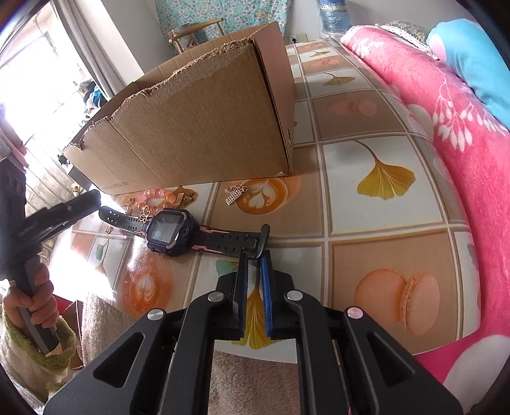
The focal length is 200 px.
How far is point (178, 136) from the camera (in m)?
0.139
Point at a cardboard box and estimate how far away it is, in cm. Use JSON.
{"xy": [213, 114], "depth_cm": 11.9}
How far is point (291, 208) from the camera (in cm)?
14.7
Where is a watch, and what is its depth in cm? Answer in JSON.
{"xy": [172, 232], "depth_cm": 15.1}
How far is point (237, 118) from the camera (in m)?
0.121
